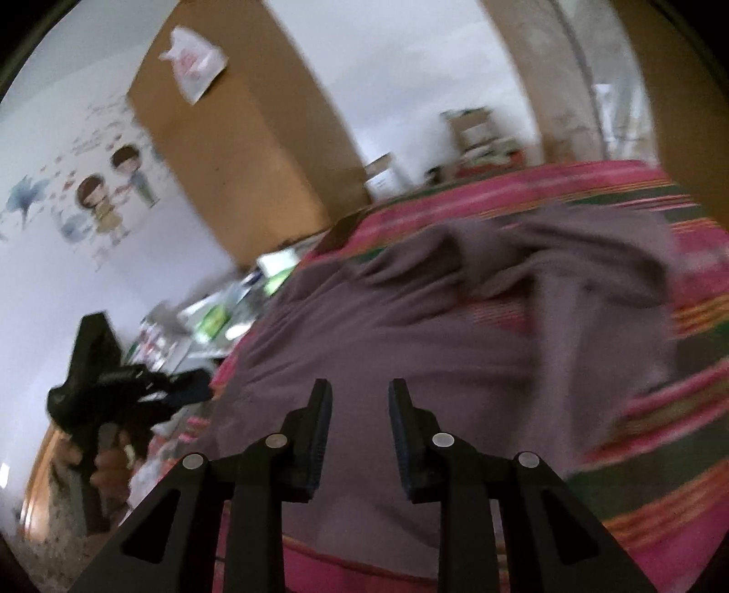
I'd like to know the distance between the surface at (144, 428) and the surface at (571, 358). Roughly 39.8 cm
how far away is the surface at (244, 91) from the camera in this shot Roughly 76.1 cm
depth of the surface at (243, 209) Roughly 125.0 cm
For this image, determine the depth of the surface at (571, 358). Roughly 14.8 cm
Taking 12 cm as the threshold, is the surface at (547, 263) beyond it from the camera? Yes
